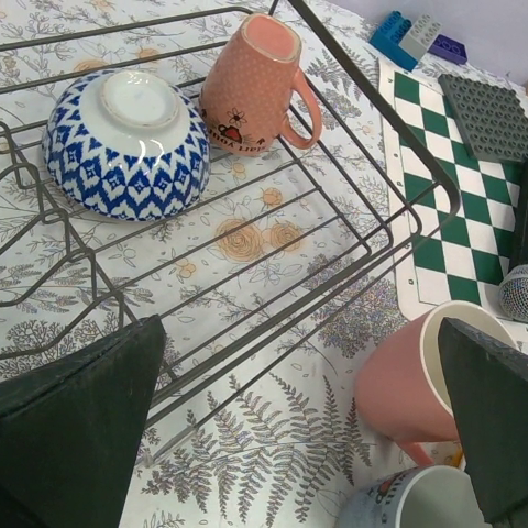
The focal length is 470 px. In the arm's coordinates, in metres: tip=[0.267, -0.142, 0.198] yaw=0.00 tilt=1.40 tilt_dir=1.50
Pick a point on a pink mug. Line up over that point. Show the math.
Pink mug: at (260, 83)
Spot straight below the gripper: (181, 431)
Offset right in the image ≈ 0.006 m
Offset up in the image ≈ 0.217 m
Image right, in the arm's axes = (cos(yaw), sin(yaw)) = (cos(0.00), sin(0.00)) = (1.000, 0.000)
Image up, in the arm's axes = (-sin(yaw), cos(yaw)) = (0.000, 1.000)
Move = offset right · image right + offset up · image up = 0.006 · (1.000, 0.000) + 0.217 · (0.000, 1.000) = (0.006, 0.217) m
Goal = tip + move = (0.267, -0.142) + (0.006, 0.217) = (0.273, 0.075) m
Length of the move = √(0.006² + 0.217²) = 0.217 m
Lined up to begin with (within 0.02 m)? 0.217 ≥ 0.02, so no
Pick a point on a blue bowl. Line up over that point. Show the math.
Blue bowl: at (128, 143)
Spot straight below the gripper: (181, 431)
Offset right in the image ≈ -0.068 m
Offset up in the image ≈ 0.154 m
Image right, in the arm's axes = (cos(yaw), sin(yaw)) = (cos(0.00), sin(0.00)) = (1.000, 0.000)
Image up, in the arm's axes = (-sin(yaw), cos(yaw)) = (0.000, 1.000)
Move = offset right · image right + offset up · image up = -0.068 · (1.000, 0.000) + 0.154 · (0.000, 1.000) = (-0.068, 0.154) m
Goal = tip + move = (0.267, -0.142) + (-0.068, 0.154) = (0.199, 0.012) m
Length of the move = √((-0.068)² + 0.154²) = 0.168 m
Lined up to begin with (within 0.02 m)? 0.168 ≥ 0.02, so no
